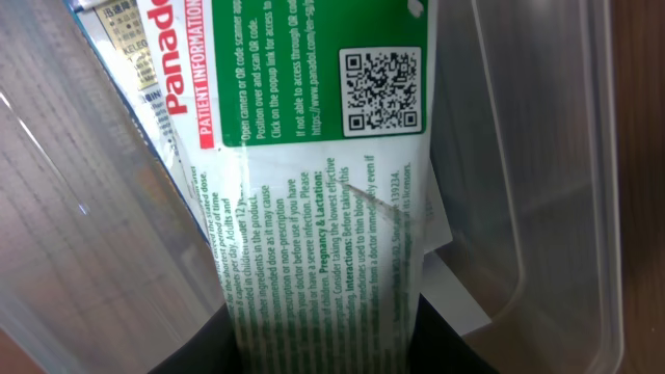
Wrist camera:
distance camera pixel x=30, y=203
It's 15.5 cm away.
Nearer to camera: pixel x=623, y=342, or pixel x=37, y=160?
Should be pixel x=37, y=160.
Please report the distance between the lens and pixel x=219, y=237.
Estimated at 6.2 cm.
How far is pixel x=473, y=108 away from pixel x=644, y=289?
Best guess: 19.9 cm.
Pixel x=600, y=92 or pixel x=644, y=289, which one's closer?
Pixel x=600, y=92 is closer.
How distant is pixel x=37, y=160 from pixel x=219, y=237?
Just about 14.3 cm.
